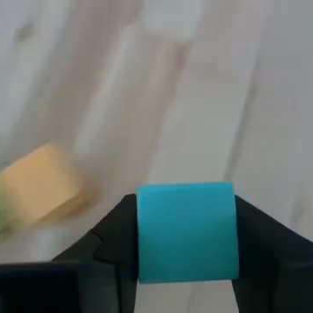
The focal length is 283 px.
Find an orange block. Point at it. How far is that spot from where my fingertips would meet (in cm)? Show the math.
Where the fingertips would meet: pixel (177, 208), depth ≈ 11.0 cm
Orange block: pixel (37, 184), depth ≈ 12.9 cm
Forward = object depth − fingertip depth = 12.9 − 11.0 = 1.9 cm
Right of the fingertips ≈ -6.2 cm
Down from the fingertips ≈ -0.7 cm
Total distance = √(forward² + right² + down²) = √(1.9² + (-6.2)² + (-0.7)²) = 6.5 cm
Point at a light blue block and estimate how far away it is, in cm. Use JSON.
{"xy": [185, 230], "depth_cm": 8.1}
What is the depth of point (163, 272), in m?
0.079
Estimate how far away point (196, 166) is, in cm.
16.1
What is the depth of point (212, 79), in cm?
17.1
